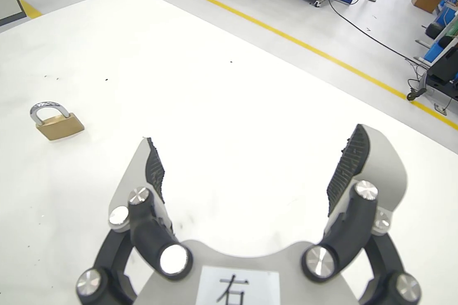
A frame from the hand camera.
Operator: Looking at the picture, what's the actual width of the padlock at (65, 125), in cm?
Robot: About 5.5cm, judging by the image.
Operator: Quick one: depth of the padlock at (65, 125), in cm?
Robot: Roughly 25.7cm from the viewpoint.
